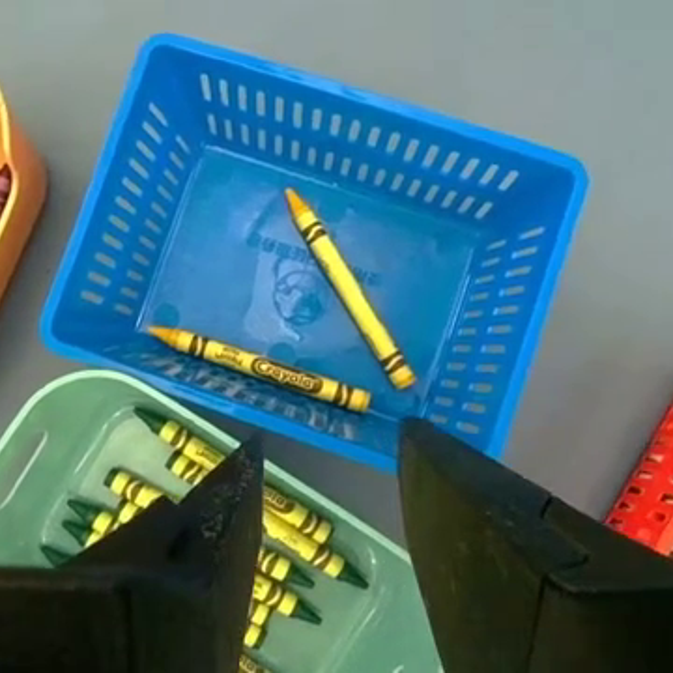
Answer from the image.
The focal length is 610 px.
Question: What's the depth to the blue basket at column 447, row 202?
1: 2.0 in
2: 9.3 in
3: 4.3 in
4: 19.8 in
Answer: 2

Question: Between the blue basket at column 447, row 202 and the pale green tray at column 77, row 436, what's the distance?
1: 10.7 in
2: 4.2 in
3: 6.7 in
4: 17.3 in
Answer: 3

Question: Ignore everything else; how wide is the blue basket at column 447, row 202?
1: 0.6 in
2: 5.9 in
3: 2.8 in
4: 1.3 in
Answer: 2

